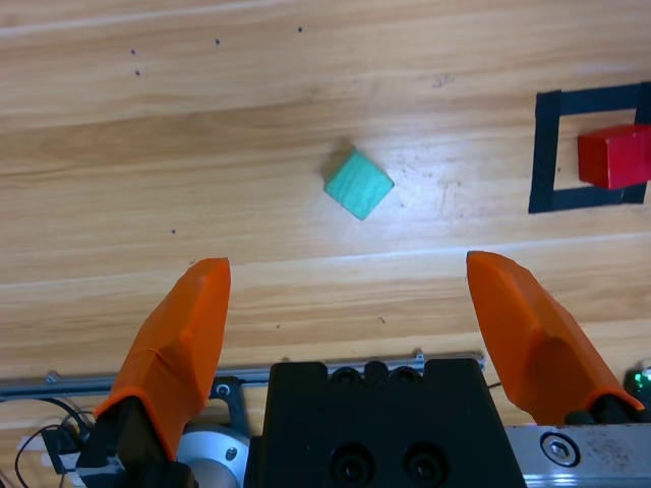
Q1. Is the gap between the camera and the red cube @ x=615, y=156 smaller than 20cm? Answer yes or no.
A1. no

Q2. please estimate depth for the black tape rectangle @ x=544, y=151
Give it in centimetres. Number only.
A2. 34.1

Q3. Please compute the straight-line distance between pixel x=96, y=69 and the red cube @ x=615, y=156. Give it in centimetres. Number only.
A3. 41.9

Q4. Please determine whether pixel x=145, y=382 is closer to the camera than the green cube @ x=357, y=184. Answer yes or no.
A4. yes

